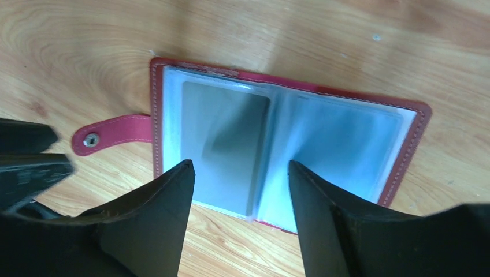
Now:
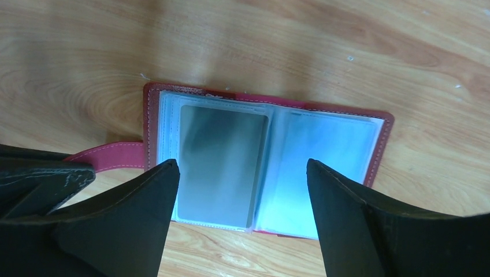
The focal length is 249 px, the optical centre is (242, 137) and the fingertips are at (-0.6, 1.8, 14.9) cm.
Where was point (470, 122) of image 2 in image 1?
out of view
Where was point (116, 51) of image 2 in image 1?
[129, 27]
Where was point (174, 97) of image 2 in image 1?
[177, 72]
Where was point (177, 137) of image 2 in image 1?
[179, 113]
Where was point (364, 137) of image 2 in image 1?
[386, 132]
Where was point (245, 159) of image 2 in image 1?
[245, 144]
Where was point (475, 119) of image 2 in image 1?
out of view
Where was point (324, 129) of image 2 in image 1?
[337, 118]
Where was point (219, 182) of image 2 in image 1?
[218, 165]
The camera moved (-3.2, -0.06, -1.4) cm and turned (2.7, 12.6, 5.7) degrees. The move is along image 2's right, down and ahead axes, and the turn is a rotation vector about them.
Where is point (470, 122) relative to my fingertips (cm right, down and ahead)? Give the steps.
Match in image 1: out of view, so can't triangulate
Depth ~ 15.7 cm
Right of the camera ~ 14.6 cm
Down from the camera ~ -1.0 cm
From the fingertips = (right, down, depth) - fingertips = (14.6, -1.0, 15.7) - (-0.6, 1.8, 14.9) = (15.2, -2.8, 0.8) cm
Between the fingers? no
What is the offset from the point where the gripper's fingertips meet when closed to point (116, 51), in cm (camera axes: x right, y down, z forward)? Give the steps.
Match in image 1: (129, 27)
Lens distortion: small
With the camera's turn undone = (129, 27) rotated by (-2.7, -12.6, -5.7) degrees = (46, 42)
Disparity in x = 46 - 116 = -70 px
Pixels from centre = 46 - 242 = -196 px
Depth = (focal length * move right - pixels from centre * move ahead) / disparity = (249 * (-3.2) - (-196) * (-1.4)) / (-70) = (-796.8 - 274.4) / (-70) = -1071.2 / (-70) = 15.3 cm
Right of the camera = (x - centre x) * depth / focal length = (116 - 242) * 15.3 / 249 = -7.7 cm
Down from the camera = (y - centre y) * depth / focal length = (51 - 137) * 15.3 / 249 = -5.3 cm
From the fingertips = (right, down, depth) - fingertips = (-7.7, -5.3, 15.3) - (-0.6, 1.8, 14.9) = (-7.1, -7.1, 0.4) cm
Between the fingers? no
